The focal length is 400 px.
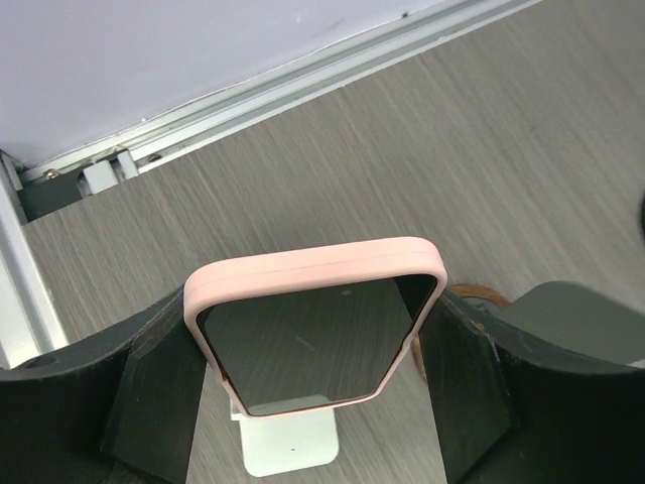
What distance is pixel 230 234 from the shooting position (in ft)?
1.01

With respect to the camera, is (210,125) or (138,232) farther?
(210,125)

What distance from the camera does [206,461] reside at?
0.879ft

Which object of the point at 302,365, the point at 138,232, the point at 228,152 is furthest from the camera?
the point at 228,152

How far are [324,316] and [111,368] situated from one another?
2.24 inches

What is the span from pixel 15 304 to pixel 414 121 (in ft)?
1.12

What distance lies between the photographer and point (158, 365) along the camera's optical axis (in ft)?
0.33

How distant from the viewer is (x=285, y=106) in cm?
34.4

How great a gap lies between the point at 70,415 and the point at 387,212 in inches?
11.06

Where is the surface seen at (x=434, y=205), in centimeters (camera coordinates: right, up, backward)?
(9.3, 3.2, -32.9)

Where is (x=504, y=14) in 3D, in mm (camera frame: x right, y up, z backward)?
(180, 228, -388)

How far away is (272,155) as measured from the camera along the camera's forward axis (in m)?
0.33

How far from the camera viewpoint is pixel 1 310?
0.912ft

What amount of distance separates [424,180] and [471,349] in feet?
0.82

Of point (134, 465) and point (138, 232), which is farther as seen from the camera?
point (138, 232)

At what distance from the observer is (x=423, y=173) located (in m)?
0.34

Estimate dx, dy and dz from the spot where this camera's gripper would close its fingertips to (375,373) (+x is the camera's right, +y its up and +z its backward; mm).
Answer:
(25, -35, -13)

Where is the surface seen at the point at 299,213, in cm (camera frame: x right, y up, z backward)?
(-1.9, 2.5, -31.7)

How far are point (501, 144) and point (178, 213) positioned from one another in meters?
0.28

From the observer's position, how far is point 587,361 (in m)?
0.08

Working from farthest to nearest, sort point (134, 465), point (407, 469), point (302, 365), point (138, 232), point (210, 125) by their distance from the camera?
point (210, 125)
point (138, 232)
point (407, 469)
point (302, 365)
point (134, 465)

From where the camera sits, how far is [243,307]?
10.5cm

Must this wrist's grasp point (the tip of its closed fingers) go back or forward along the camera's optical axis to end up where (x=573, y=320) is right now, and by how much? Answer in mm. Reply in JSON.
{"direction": "forward", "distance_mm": 40}

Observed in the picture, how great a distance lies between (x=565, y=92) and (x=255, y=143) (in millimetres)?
295

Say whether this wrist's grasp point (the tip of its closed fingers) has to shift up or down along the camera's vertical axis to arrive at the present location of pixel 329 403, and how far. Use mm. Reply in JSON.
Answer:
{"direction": "down", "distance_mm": 59}

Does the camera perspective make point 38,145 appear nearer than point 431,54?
Yes

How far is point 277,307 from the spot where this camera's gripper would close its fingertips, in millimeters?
43
